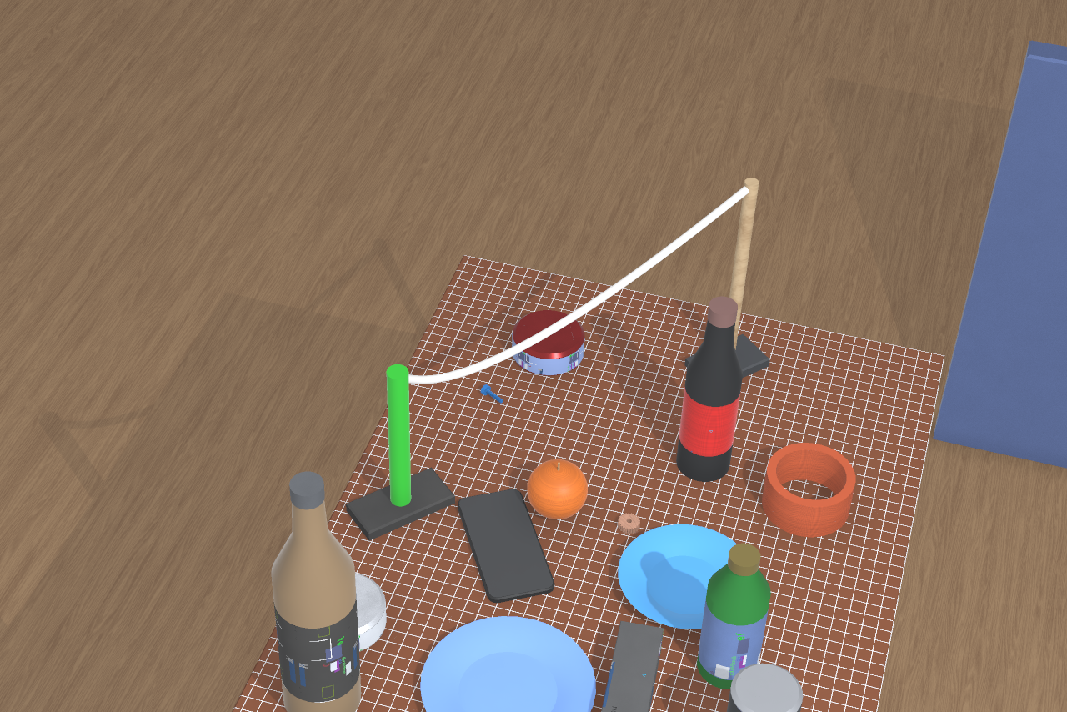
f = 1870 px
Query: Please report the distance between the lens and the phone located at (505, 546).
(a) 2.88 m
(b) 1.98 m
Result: (b) 1.98 m
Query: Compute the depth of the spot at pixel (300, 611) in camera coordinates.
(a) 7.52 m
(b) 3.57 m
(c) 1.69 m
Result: (c) 1.69 m
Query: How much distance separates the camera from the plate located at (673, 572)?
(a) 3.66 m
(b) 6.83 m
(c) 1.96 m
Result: (c) 1.96 m
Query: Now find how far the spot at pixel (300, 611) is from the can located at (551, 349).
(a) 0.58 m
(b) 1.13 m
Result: (a) 0.58 m
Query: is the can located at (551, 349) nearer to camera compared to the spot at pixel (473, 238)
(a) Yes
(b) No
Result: (a) Yes
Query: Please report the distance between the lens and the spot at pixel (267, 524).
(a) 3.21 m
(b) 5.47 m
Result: (a) 3.21 m
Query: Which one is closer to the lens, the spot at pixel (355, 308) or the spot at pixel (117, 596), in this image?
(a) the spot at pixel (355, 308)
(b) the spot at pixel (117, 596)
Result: (b) the spot at pixel (117, 596)
